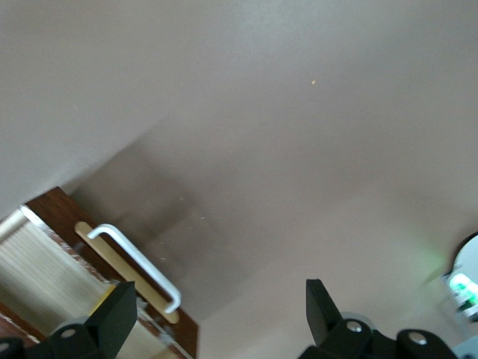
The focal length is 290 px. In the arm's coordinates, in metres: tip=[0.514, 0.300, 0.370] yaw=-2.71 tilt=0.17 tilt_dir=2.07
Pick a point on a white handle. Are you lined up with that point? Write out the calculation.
White handle: at (110, 229)
Spot straight below the gripper: (230, 155)
Error right in the image ≈ -0.162 m
Error up in the image ≈ -0.071 m
Image right, in the arm's axes = (cos(yaw), sin(yaw)) = (cos(-2.71), sin(-2.71)) = (-0.908, -0.418)
Image up, in the arm's axes = (-sin(yaw), cos(yaw)) = (0.418, -0.908)
Move = error right × image right + error up × image up = -0.162 × (-0.908, -0.418) + (-0.071) × (0.418, -0.908) = (0.117, 0.132) m
New position = tip + move = (0.514, 0.300) + (0.117, 0.132) = (0.631, 0.432) m
Distance to move = √(0.117² + 0.132²) = 0.176 m
Lined up (within 0.02 m)? 0.176 ≥ 0.02, so no
